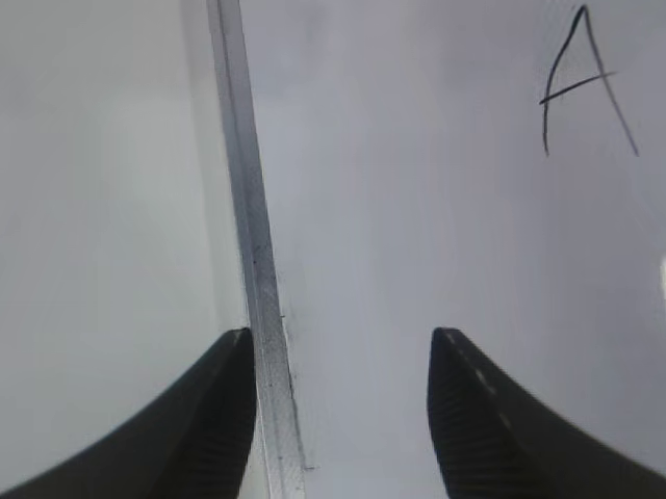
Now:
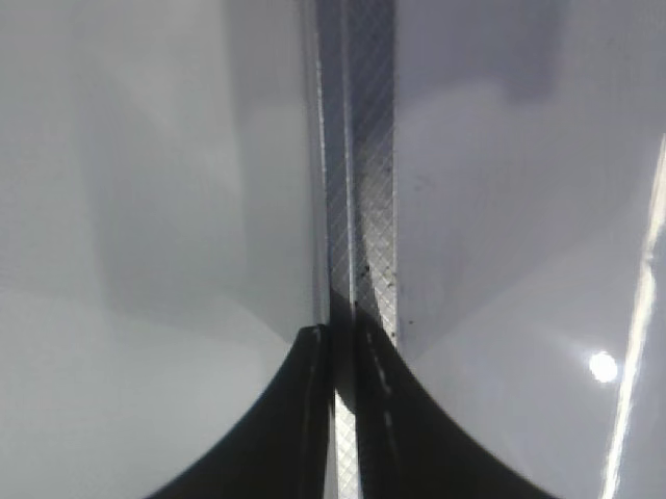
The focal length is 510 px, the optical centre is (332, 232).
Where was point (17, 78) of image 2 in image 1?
[122, 182]
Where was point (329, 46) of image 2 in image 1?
[236, 161]
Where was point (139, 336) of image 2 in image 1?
[159, 290]
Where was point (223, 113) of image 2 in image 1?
[198, 191]
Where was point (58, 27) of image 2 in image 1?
[139, 163]
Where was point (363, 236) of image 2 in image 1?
[254, 232]
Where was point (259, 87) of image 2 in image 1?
[213, 181]
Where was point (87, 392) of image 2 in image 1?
[133, 318]
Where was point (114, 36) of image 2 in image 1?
[159, 166]
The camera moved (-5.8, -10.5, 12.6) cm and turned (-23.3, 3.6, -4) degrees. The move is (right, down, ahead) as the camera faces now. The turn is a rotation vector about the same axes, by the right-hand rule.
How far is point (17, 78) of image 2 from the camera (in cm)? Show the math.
Match in image 1: (122, 182)
Lens distortion: small
Without the rotation = (122, 182) rotated by (23.3, -3.6, 4) degrees = (62, -75)
Parallax in y = -75 - 78 = -153 px
Pixels from centre = -75 - 232 = -307 px
Depth = (focal length · move down - pixels from centre · move ahead) / parallax = (510 · (-10.5) - (-307) · 12.6) / (-153) = (-5355 - (-3868.2)) / (-153) = -1486.8 / (-153) = 9.7 cm
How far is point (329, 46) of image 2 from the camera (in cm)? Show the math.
Match in image 1: (236, 161)
Lens distortion: small
Without the rotation = (236, 161) rotated by (23.3, -3.6, 4) degrees = (198, -90)
Parallax in y = -90 - 46 = -136 px
Pixels from centre = -90 - 232 = -322 px
Depth = (focal length · move down - pixels from centre · move ahead) / parallax = (510 · (-10.5) - (-322) · 12.6) / (-136) = (-5355 - (-4057.2)) / (-136) = -1297.8 / (-136) = 9.5 cm
